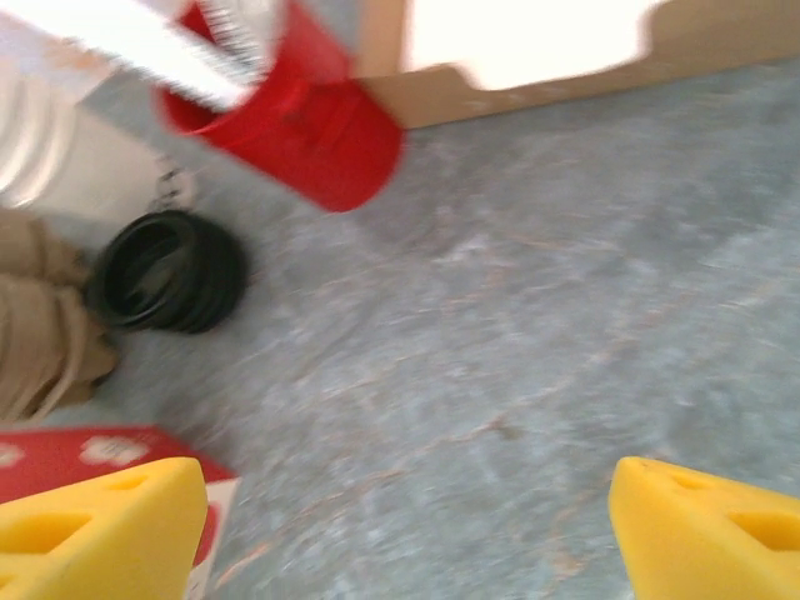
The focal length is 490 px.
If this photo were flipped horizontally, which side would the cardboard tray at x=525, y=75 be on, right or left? left
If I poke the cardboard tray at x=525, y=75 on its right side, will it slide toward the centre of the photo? yes
